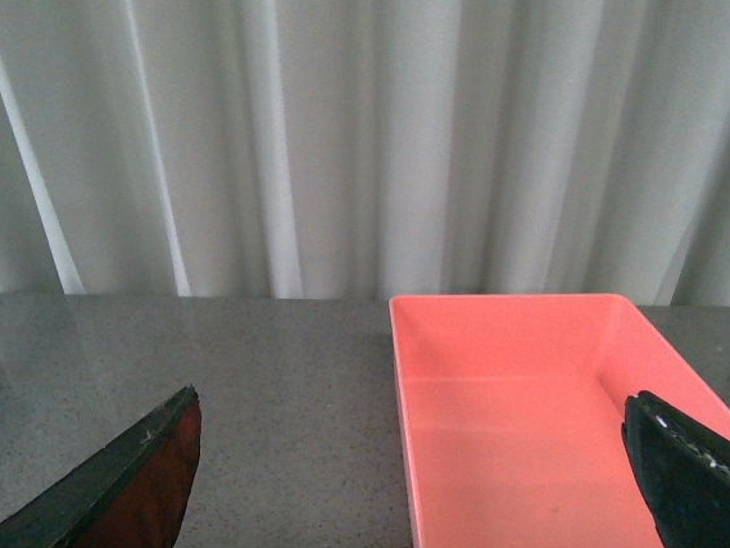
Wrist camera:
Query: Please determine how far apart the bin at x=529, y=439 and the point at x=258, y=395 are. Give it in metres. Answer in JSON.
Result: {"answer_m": 0.273}
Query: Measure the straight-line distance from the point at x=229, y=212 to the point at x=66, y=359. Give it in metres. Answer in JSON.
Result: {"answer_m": 0.266}
